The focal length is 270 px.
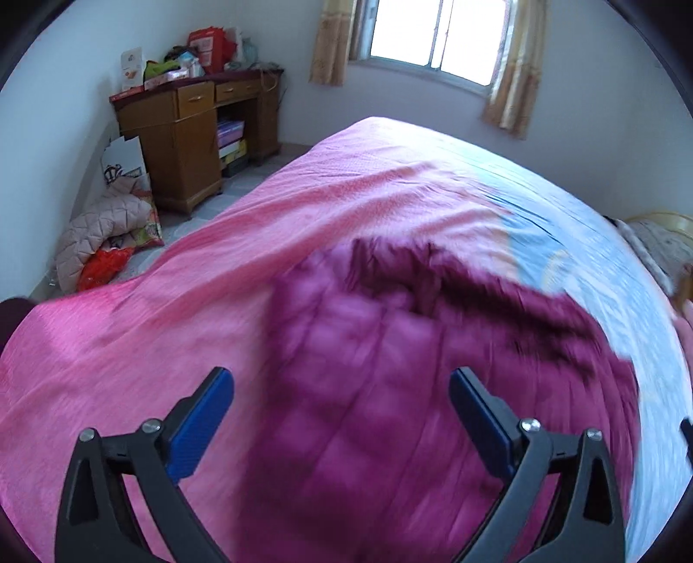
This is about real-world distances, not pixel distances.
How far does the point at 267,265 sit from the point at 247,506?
177 mm

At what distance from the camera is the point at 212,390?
86 millimetres

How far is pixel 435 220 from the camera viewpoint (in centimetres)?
33.2

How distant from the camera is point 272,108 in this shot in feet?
4.935

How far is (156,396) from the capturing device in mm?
133

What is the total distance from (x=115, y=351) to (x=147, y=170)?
4.918 ft

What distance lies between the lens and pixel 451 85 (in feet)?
4.035

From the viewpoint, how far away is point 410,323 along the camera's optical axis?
175 millimetres

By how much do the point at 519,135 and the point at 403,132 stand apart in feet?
3.815

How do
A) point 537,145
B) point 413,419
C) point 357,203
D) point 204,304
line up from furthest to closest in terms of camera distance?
point 537,145 > point 357,203 > point 204,304 > point 413,419

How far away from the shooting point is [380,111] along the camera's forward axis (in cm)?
149.3

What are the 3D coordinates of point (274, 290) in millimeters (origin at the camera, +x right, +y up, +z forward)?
(-48, 3, 197)

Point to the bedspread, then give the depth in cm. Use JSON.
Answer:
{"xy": [130, 347], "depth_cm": 15.1}

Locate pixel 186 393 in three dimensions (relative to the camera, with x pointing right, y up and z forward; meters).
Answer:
(-0.095, -0.062, 0.139)

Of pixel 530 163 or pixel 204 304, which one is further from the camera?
pixel 530 163

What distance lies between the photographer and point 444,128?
1447mm

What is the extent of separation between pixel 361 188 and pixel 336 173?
78 millimetres

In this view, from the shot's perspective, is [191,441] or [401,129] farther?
[401,129]
